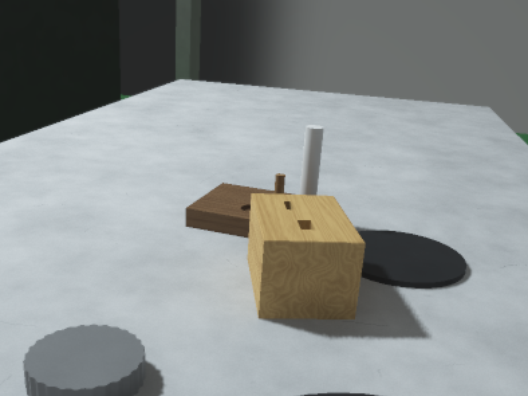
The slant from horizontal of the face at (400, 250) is 0°.
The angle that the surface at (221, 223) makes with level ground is 90°.
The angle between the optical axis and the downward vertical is 72°.
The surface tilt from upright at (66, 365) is 90°.
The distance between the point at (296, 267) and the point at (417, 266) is 5 inches.
